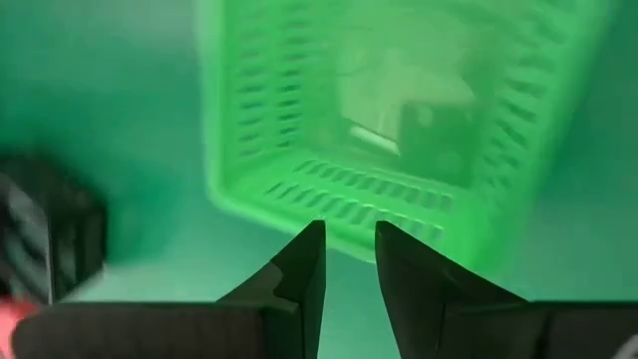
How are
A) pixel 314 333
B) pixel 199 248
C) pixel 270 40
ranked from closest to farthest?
pixel 314 333 → pixel 270 40 → pixel 199 248

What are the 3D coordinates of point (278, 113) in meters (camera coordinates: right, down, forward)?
(-0.020, -0.033, 0.153)

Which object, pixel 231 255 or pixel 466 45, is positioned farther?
pixel 231 255

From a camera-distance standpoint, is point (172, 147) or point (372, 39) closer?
point (372, 39)

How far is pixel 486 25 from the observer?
0.120 metres

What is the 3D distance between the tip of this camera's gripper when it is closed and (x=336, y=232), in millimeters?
18

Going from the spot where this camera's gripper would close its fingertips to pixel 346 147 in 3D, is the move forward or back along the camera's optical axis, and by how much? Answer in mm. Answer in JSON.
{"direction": "forward", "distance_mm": 50}

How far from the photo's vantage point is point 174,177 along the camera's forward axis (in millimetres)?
225

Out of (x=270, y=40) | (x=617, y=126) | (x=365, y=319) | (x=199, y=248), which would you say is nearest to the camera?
(x=617, y=126)

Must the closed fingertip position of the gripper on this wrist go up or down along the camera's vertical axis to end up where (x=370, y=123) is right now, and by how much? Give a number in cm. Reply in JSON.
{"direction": "up", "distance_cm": 4.7}

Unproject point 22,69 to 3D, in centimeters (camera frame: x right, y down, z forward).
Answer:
(-26.1, -9.8, 27.9)

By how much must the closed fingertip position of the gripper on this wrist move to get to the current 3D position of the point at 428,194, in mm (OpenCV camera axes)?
(37, -13, 33)

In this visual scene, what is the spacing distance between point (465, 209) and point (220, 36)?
12.1cm

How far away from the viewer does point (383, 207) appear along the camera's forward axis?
13.8cm

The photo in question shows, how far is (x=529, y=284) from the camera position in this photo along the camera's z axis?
13.8cm

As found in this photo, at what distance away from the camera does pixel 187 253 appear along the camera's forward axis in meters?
0.242

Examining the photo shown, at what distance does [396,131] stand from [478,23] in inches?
2.03

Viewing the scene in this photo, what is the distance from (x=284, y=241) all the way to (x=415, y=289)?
0.131 metres

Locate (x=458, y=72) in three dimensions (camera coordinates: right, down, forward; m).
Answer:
(0.055, -0.044, 0.129)

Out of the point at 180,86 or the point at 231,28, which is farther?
the point at 180,86

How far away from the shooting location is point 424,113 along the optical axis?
139mm

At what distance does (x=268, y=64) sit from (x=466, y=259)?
115mm

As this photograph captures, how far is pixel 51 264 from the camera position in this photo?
0.256 metres

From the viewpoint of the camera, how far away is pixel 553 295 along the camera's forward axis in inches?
5.32

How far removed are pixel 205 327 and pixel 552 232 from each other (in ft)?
0.465

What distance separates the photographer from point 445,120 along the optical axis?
0.136m
